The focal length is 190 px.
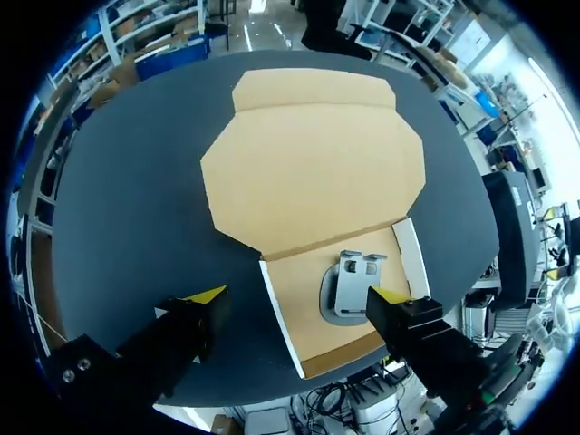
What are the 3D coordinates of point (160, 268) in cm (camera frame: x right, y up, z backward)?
(-17.8, -5.8, -19.6)

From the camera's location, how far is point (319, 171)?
0.18 metres

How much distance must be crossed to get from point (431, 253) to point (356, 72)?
0.47 meters

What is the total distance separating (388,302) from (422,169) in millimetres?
220

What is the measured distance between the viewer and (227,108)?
27.1 cm

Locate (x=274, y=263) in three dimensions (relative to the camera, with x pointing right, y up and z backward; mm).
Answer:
(-29, -47, -225)

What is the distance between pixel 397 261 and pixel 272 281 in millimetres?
182

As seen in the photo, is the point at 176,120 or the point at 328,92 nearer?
the point at 328,92

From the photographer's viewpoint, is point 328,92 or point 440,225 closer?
point 328,92

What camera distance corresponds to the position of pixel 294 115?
161 mm

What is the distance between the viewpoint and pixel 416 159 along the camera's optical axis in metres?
0.21

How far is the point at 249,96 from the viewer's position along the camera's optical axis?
0.14 metres

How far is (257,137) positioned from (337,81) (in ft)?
0.35

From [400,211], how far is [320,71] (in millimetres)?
195

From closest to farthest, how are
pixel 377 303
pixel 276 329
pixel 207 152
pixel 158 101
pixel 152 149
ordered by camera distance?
pixel 377 303, pixel 207 152, pixel 276 329, pixel 152 149, pixel 158 101

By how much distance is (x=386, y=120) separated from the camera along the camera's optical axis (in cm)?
18.9

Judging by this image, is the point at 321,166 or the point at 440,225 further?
the point at 440,225

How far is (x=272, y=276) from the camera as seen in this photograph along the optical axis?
0.22 metres

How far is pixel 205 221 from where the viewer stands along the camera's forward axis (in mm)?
222

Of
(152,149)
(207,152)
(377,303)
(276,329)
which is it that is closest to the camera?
(377,303)

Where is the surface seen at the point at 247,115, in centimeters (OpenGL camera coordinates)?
(-4.6, 9.9, -14.9)

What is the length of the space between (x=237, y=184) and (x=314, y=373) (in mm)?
215

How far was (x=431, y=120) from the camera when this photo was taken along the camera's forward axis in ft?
1.25
